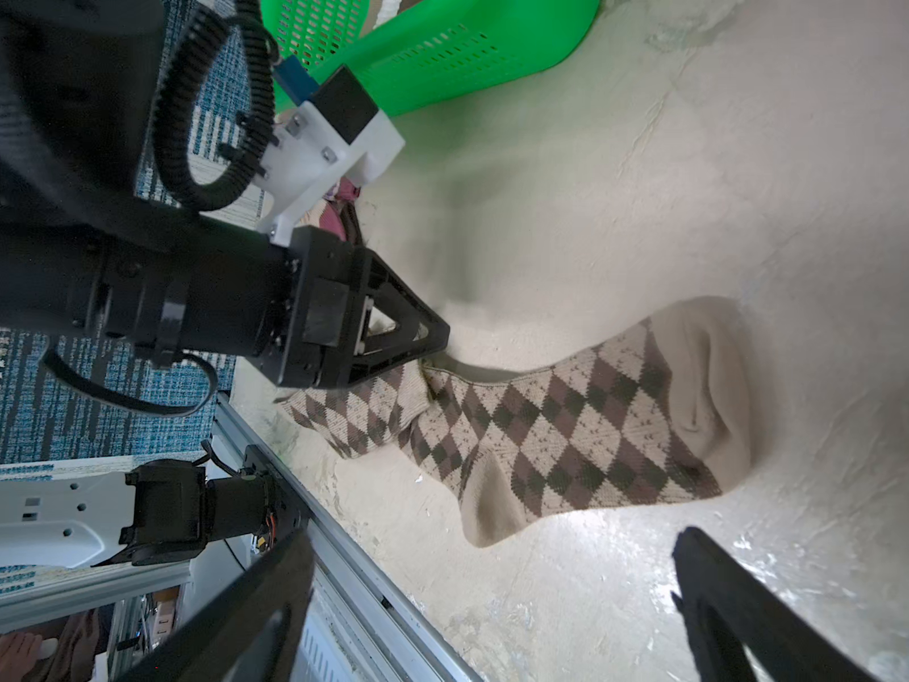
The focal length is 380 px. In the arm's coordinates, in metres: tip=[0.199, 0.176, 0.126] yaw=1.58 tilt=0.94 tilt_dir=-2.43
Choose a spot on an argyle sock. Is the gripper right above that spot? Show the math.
Argyle sock: at (619, 427)
Going straight down, the gripper lands at: (659, 495)
Offset right in the image ≈ -0.017 m
Offset up in the image ≈ 0.029 m
Image right, in the arm's axes = (cos(yaw), sin(yaw)) = (cos(1.58), sin(1.58)) = (-0.009, 1.000)
Image up, in the arm's axes = (-sin(yaw), cos(yaw)) = (-1.000, -0.009)
Move = offset right · image right + offset up · image up = -0.017 · (-0.009, 1.000) + 0.029 · (-1.000, -0.009) = (-0.029, -0.017) m
Target = tip + move = (0.199, 0.176) + (-0.029, -0.017) = (0.170, 0.159) m
Distance to move = √((-0.029)² + (-0.017)²) = 0.034 m
Lined up (within 0.02 m)? 0.034 ≥ 0.02, so no
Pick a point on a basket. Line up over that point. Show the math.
Basket: at (452, 48)
Going straight down, the gripper lands at: (659, 495)
Offset right in the image ≈ -0.078 m
Offset up in the image ≈ 0.233 m
Image right, in the arm's axes = (cos(yaw), sin(yaw)) = (cos(1.58), sin(1.58)) = (-0.009, 1.000)
Image up, in the arm's axes = (-sin(yaw), cos(yaw)) = (-1.000, -0.009)
Move = offset right · image right + offset up · image up = -0.078 · (-0.009, 1.000) + 0.233 · (-1.000, -0.009) = (-0.232, -0.080) m
Target = tip + move = (0.199, 0.176) + (-0.232, -0.080) = (-0.033, 0.096) m
Distance to move = √((-0.232)² + (-0.080)²) = 0.245 m
Lined up already (within 0.02 m)? 0.245 ≥ 0.02, so no
